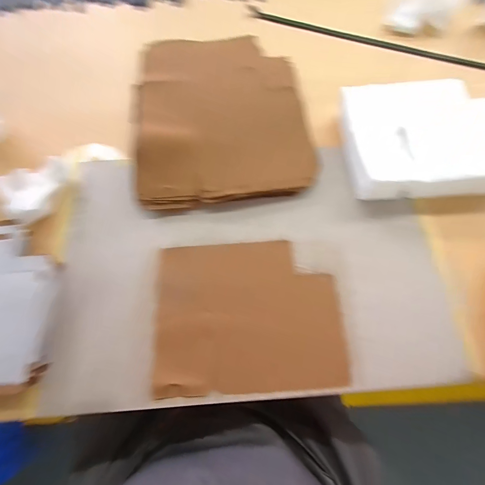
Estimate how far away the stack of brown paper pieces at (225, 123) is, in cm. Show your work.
Edges: (134, 147), (314, 147)
Real size ~ 29.6 cm
Size in pixels = 314 - 134 = 180 px
Focal length ~ 270 px
Depth = focal length * real size / size in pixels = 270 * 29.6 / 180 = 44.4 cm
